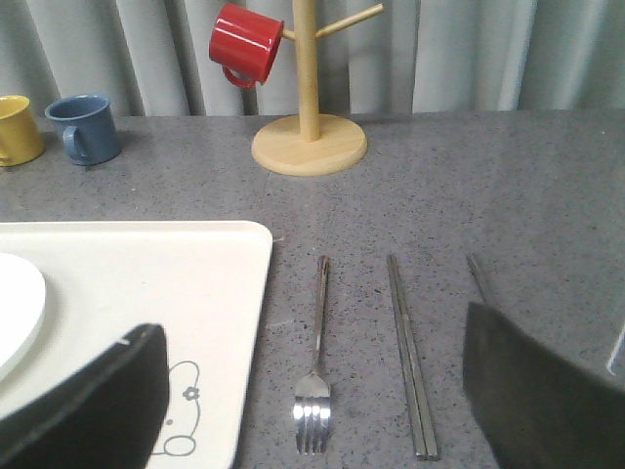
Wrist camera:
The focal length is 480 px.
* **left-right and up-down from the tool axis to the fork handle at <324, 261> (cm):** right by 1; down by 12
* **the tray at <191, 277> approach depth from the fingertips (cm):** 29
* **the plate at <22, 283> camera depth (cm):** 42
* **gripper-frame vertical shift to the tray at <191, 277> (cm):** down by 13
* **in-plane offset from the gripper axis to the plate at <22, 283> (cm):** left by 25; down by 13
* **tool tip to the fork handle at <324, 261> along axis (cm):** 30
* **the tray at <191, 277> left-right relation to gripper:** left
